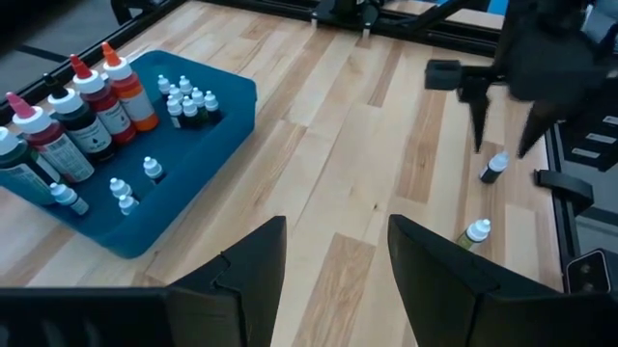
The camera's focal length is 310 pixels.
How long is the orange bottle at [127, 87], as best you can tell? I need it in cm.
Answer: Approximately 11.7 cm.
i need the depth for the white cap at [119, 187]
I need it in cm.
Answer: Its depth is about 32.6 cm.
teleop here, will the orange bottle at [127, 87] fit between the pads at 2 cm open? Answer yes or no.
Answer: no
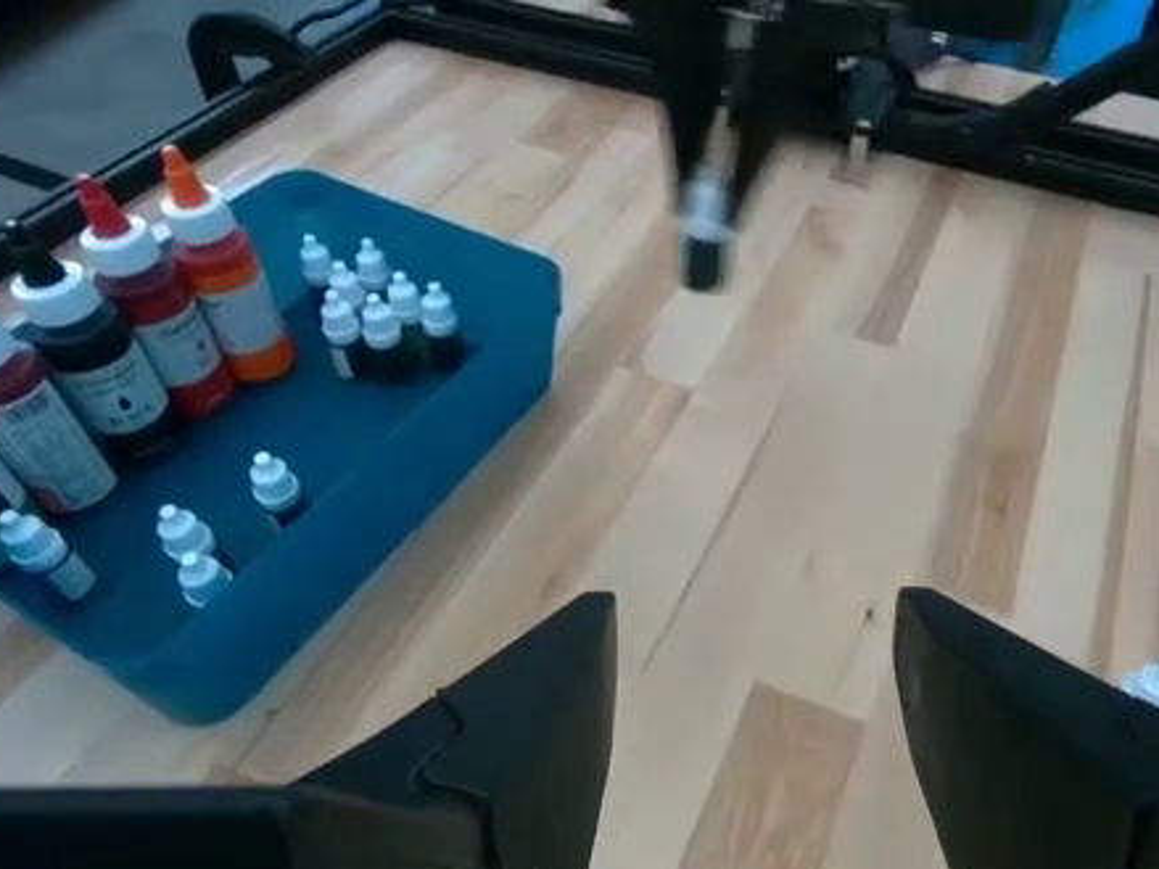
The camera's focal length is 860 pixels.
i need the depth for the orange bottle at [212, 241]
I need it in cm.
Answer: Its depth is about 38.8 cm.
